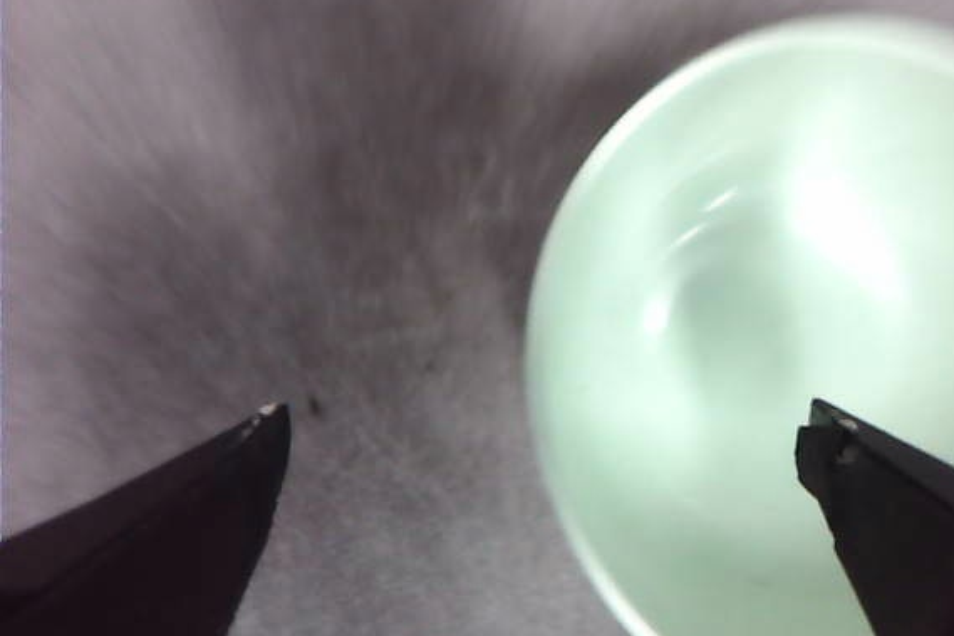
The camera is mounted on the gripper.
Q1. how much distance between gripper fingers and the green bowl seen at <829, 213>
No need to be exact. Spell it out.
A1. one hundred nine millimetres

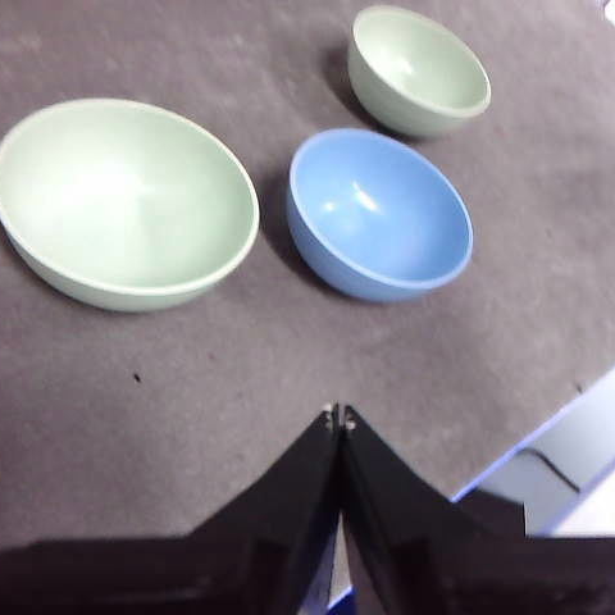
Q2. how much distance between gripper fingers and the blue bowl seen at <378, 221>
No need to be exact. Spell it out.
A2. three hundred thirty-three millimetres

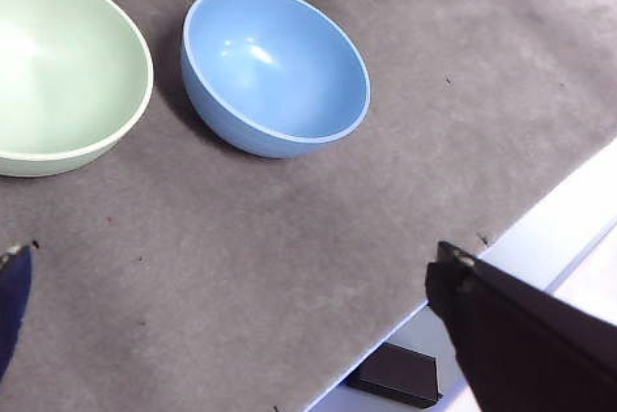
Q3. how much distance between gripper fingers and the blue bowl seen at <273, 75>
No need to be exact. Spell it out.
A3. three hundred thirty-three millimetres

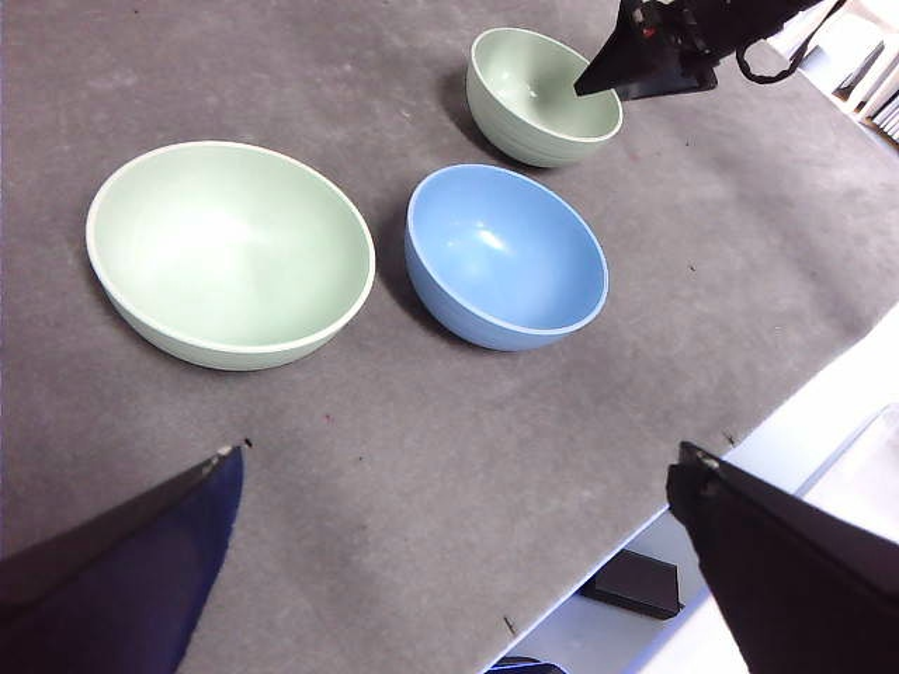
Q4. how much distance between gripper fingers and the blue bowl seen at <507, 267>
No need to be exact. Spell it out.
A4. three hundred thirty-one millimetres

